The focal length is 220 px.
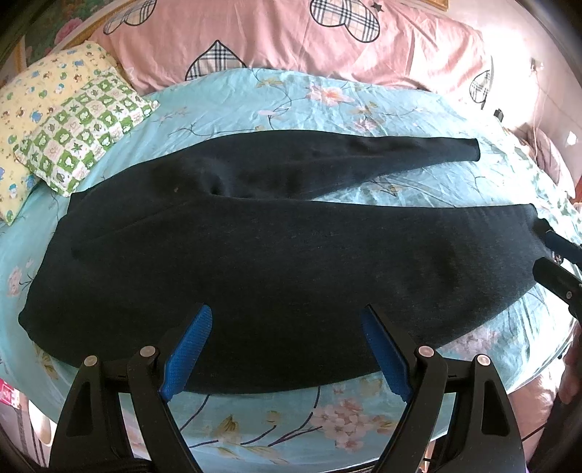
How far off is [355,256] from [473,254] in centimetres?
12.3

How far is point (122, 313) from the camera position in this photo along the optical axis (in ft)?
0.48

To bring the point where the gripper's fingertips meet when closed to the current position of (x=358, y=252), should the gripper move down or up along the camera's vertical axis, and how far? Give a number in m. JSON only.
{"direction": "up", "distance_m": 0.029}

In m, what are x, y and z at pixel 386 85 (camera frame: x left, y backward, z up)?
(-0.291, -0.484, 0.463)

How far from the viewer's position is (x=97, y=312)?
144 mm

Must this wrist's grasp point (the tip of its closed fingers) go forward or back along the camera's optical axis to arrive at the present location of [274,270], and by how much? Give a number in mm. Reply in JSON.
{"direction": "forward", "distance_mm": 32}

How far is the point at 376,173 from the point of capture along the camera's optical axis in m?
0.25

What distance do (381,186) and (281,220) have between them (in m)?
0.14

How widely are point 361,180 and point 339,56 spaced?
18.84 inches

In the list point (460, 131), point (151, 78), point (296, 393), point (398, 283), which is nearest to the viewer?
point (296, 393)

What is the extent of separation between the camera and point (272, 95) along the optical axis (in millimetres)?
425

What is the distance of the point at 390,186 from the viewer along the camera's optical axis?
0.24 m

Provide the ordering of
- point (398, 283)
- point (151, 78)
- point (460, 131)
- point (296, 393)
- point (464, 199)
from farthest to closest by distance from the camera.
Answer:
point (151, 78)
point (460, 131)
point (464, 199)
point (398, 283)
point (296, 393)

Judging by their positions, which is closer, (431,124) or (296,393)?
(296,393)

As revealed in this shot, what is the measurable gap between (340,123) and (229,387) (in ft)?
1.35

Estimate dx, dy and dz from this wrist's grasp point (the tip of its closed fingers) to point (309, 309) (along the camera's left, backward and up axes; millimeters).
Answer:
(-16, -18, -10)

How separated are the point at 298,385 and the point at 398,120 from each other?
0.45 metres

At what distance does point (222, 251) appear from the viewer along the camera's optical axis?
0.560 ft

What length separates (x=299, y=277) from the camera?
16.0 centimetres

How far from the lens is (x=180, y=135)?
34.0 centimetres

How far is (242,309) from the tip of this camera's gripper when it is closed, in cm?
3.6

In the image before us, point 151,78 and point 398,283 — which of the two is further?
point 151,78

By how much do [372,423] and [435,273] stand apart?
0.410 feet

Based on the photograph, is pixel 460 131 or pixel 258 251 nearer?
pixel 258 251

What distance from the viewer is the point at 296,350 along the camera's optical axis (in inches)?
5.34

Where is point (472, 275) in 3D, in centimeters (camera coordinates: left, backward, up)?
(-16.4, -14.6, -2.7)

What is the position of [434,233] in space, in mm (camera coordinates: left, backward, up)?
(-137, -175, 11)
